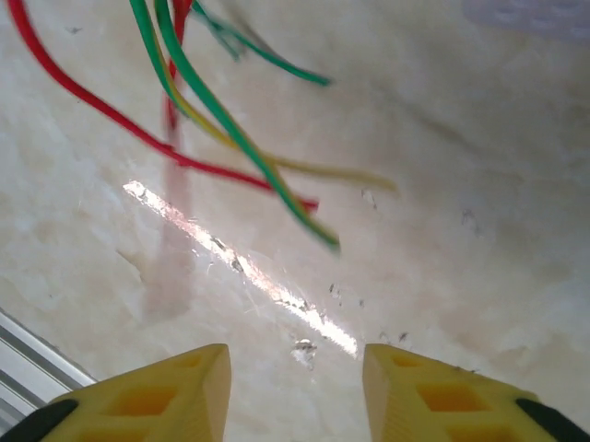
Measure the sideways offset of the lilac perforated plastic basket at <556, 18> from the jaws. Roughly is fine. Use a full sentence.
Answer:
The sideways correction needed to align the end effector with the lilac perforated plastic basket at <556, 18> is 0.11 metres to the right.
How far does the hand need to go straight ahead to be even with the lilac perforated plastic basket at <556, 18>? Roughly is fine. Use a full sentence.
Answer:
The approach-axis offset between the TCP and the lilac perforated plastic basket at <556, 18> is 0.11 metres.
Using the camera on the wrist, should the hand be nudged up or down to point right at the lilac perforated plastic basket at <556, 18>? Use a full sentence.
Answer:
For the fingers to point right at the lilac perforated plastic basket at <556, 18>, the wrist-cam view says move up.
